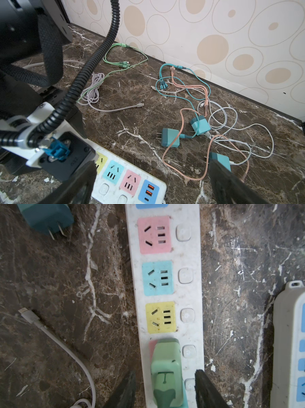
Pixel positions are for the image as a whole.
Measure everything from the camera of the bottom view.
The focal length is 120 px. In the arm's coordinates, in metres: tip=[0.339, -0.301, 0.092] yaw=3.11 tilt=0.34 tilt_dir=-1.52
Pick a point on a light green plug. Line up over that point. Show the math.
Light green plug: pixel (166, 372)
Where the gripper would land: (164, 374)
Gap right in the image: about 0.001 m
Gap up in the image: about -0.002 m
Image right, in the arm's axes = (cos(yaw), sin(yaw)) = (cos(3.11), sin(3.11)) = (-1.000, 0.032)
Image up, in the arm's axes = (-sin(yaw), cos(yaw)) = (-0.032, -1.000)
Move = gap right * image right + gap up * image up = 0.001 * (-1.000, 0.032) + (-0.002) * (-0.032, -1.000) = (-0.001, 0.002) m
New position = tip + move = (0.339, -0.301) + (-0.001, 0.002) = (0.338, -0.299) m
Length of the move = sqrt((-0.001)^2 + 0.002^2) = 0.002 m
Lined up to begin with (within 0.02 m)? 0.002 < 0.02, so yes
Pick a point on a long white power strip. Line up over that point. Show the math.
Long white power strip: pixel (192, 256)
Where the gripper would land: (164, 374)
Gap right in the image: about 0.030 m
Gap up in the image: about 0.098 m
Image right, in the arm's axes = (cos(yaw), sin(yaw)) = (cos(3.11), sin(3.11)) = (-1.000, 0.032)
Image up, in the arm's axes = (-sin(yaw), cos(yaw)) = (-0.032, -1.000)
Move = gap right * image right + gap up * image up = 0.030 * (-1.000, 0.032) + 0.098 * (-0.032, -1.000) = (-0.033, -0.097) m
New position = tip + move = (0.339, -0.301) + (-0.033, -0.097) = (0.306, -0.398) m
Length of the move = sqrt((-0.033)^2 + (-0.097)^2) = 0.102 m
Lined up to begin with (within 0.02 m)? 0.102 >= 0.02, so no
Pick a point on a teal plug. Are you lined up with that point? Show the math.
Teal plug: pixel (47, 216)
Where the gripper would land: (164, 374)
Gap right in the image: about -0.129 m
Gap up in the image: about 0.140 m
Image right, in the arm's axes = (cos(yaw), sin(yaw)) = (cos(3.11), sin(3.11)) = (-1.000, 0.032)
Image up, in the arm's axes = (-sin(yaw), cos(yaw)) = (-0.032, -1.000)
Move = gap right * image right + gap up * image up = -0.129 * (-1.000, 0.032) + 0.140 * (-0.032, -1.000) = (0.125, -0.144) m
New position = tip + move = (0.339, -0.301) + (0.125, -0.144) = (0.464, -0.445) m
Length of the move = sqrt(0.125^2 + (-0.144)^2) = 0.191 m
Lined up (within 0.02 m)? 0.191 >= 0.02, so no
